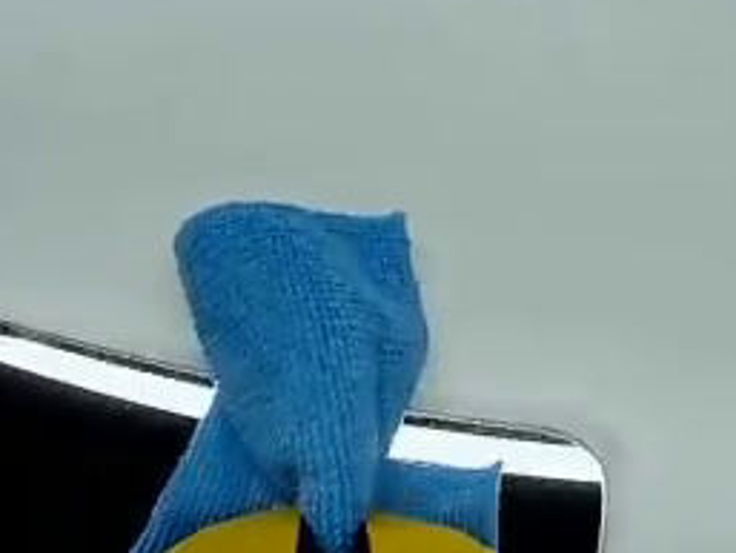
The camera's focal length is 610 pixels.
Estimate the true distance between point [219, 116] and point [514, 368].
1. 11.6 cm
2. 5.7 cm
1. 11.6 cm
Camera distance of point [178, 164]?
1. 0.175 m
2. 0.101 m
1. 0.175 m
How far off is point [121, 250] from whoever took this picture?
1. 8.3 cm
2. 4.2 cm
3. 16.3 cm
3. 16.3 cm
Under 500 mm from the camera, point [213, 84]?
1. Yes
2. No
1. Yes
